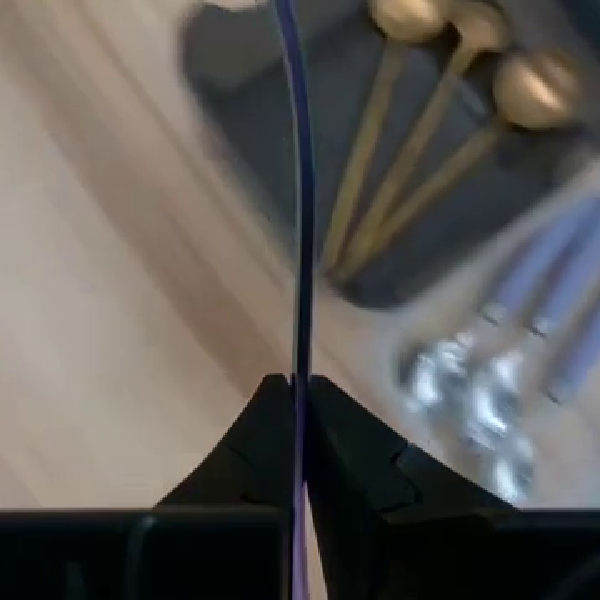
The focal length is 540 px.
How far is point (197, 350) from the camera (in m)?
0.27
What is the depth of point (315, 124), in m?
0.28
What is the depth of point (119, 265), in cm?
27.2
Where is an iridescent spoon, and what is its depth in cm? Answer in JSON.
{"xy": [435, 372], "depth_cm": 28.1}
